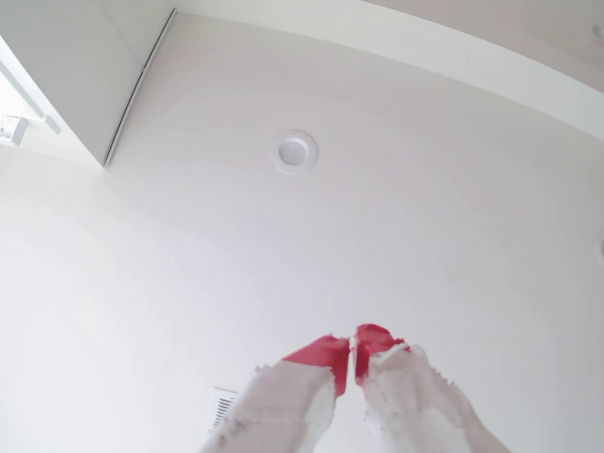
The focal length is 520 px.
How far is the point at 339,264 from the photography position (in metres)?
0.996

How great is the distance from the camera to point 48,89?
0.718m

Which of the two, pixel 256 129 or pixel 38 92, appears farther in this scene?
pixel 256 129

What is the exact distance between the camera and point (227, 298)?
3.207 ft

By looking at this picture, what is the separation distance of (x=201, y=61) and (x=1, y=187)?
56.3cm

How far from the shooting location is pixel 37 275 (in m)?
0.982

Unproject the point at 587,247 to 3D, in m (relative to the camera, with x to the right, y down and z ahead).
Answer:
(0.648, 0.044, 1.017)

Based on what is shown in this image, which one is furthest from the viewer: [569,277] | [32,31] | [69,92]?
[569,277]

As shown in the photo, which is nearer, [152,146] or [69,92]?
[69,92]

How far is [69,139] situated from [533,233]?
969 millimetres

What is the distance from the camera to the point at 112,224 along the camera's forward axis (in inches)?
39.67

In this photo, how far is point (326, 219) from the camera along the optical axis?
101.6 cm

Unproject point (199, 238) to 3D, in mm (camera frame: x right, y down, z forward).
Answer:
(-200, 23, 1003)

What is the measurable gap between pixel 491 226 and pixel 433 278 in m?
0.173

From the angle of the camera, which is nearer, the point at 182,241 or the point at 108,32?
the point at 108,32

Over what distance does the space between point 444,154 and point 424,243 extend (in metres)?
0.198

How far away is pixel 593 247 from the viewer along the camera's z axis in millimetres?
1017

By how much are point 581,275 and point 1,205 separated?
1.337 metres

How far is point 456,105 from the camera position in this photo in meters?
1.082

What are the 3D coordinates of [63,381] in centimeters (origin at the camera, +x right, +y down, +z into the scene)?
(-50.0, 32.3, 93.1)

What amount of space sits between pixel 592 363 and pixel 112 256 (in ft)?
3.508

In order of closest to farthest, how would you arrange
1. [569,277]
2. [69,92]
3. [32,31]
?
1. [32,31]
2. [69,92]
3. [569,277]

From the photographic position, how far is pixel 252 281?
0.986 meters
